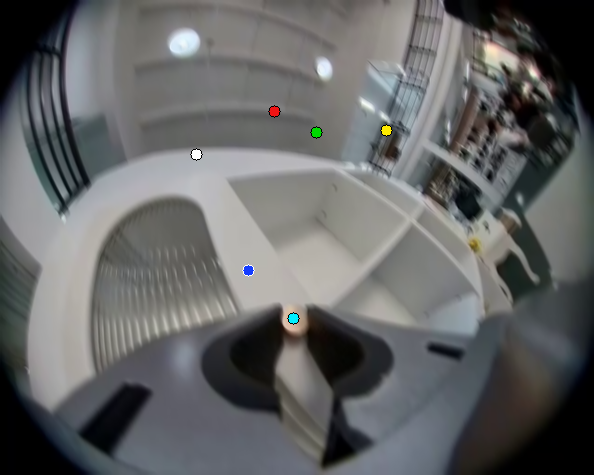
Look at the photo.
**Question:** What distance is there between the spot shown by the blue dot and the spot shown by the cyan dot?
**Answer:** About 0.065 meters

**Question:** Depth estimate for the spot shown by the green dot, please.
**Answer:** About 4.881 meters

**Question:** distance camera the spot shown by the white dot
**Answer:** About 1.088 meters

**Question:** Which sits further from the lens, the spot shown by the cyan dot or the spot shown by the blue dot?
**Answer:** The spot shown by the blue dot

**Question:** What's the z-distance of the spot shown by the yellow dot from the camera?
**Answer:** About 3.506 meters

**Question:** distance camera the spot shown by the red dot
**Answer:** About 3.528 meters

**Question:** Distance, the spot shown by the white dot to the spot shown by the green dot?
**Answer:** About 5.418 meters

